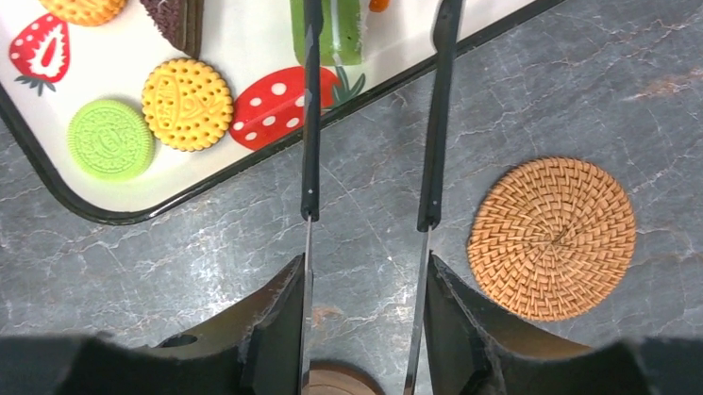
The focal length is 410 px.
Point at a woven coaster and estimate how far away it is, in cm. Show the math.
Location: (552, 232)
Edge pixels: (488, 195), (618, 282)
Size in the image = sqrt((618 - 488)**2 + (282 - 195)**2) = 156 px
Physical size ~ 9.6 cm
Depth = focal length * physical size / size in the image = 410 * 9.6 / 156 = 25.2 cm
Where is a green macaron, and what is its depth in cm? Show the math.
Location: (110, 139)
Edge pixels: (79, 110), (141, 172)
Size in the image = sqrt((141 - 79)**2 + (172 - 110)**2) = 88 px
Physical size ~ 4.5 cm
Depth = focal length * physical size / size in the image = 410 * 4.5 / 88 = 21.0 cm
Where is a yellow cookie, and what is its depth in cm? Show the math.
Location: (186, 90)
Edge pixels: (187, 59), (187, 150)
Size in the image = 150 - 59 = 91 px
Physical size ~ 4.8 cm
Depth = focal length * physical size / size in the image = 410 * 4.8 / 91 = 21.6 cm
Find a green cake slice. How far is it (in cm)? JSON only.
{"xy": [342, 34], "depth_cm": 19.9}
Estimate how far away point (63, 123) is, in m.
0.22
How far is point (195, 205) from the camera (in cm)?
23.8
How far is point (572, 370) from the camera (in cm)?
4.4
